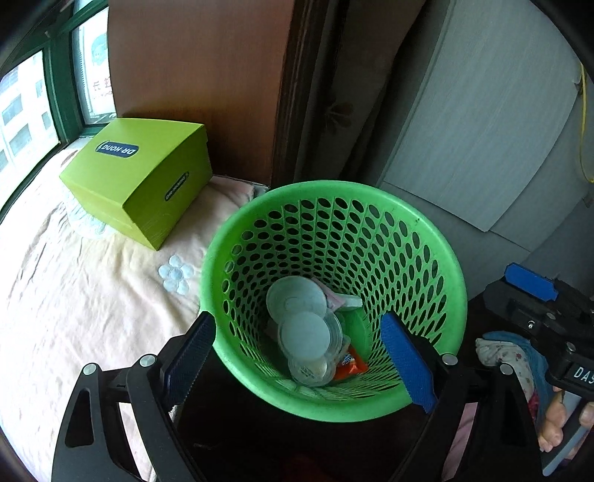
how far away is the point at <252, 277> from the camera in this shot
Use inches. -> About 11.9 inches
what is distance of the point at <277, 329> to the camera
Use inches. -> About 12.5 inches
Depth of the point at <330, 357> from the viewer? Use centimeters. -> About 31.0 centimeters
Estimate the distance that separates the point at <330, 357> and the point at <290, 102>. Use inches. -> About 13.6 inches
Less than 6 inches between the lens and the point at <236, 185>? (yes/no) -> No
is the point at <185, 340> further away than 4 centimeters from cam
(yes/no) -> Yes
